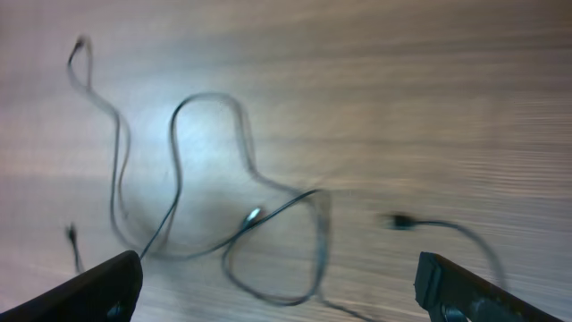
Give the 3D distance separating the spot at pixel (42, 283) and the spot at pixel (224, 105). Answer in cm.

Best guess: 39.5 centimeters.

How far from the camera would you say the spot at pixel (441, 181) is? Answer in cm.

It's about 29.3 centimeters away.

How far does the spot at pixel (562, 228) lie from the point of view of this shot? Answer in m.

Maybe 0.259 meters.

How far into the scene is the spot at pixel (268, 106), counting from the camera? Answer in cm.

Close to 36.0 centimeters.

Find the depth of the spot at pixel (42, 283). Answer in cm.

Approximately 43.9 centimeters.

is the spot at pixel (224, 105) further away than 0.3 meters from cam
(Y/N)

Y

